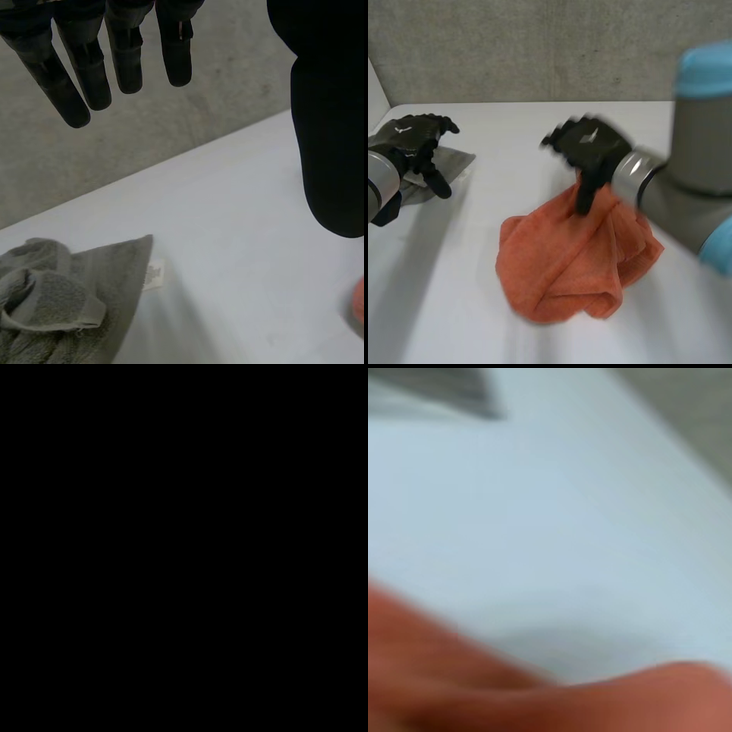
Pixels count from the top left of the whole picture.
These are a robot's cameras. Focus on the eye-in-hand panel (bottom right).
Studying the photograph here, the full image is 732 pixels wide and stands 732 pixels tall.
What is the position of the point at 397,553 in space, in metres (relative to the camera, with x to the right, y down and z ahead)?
(-0.087, 0.001, 0.350)

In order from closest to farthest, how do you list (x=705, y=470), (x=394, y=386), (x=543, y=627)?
(x=543, y=627) → (x=394, y=386) → (x=705, y=470)

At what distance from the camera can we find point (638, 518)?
0.53 metres

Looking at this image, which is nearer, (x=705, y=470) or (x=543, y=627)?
(x=543, y=627)

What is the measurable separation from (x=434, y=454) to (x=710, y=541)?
0.28 metres

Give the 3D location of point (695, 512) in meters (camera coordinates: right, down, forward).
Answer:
(0.147, -0.038, 0.614)

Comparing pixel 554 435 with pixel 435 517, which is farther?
pixel 554 435

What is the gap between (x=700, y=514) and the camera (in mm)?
618

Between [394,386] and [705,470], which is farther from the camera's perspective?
[705,470]

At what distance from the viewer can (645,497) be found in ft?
1.89

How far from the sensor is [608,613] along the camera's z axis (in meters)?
0.41

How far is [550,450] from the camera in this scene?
54.3cm

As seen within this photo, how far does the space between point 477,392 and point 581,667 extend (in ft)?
0.93

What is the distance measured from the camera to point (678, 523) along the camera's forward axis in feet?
1.88

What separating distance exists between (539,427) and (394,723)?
1.179 feet

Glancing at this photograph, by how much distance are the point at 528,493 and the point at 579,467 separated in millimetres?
94

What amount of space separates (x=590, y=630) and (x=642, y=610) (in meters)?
0.06

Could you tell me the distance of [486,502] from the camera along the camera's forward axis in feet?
1.42

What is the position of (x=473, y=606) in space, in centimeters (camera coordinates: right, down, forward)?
(-4.3, 3.1, 35.2)

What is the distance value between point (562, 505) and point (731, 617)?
0.16 metres

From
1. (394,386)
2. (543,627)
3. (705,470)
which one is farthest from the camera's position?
(705,470)

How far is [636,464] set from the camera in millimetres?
624

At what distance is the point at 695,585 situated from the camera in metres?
0.50
